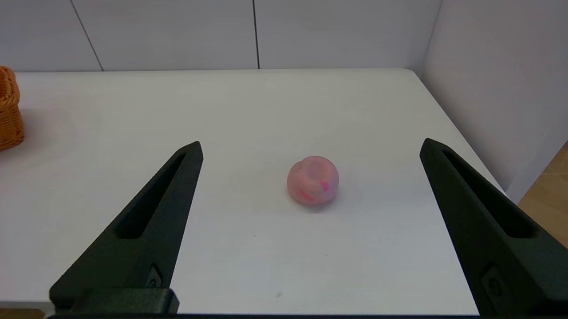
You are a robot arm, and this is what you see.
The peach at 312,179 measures 6.3 centimeters across.
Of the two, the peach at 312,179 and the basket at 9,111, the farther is the basket.
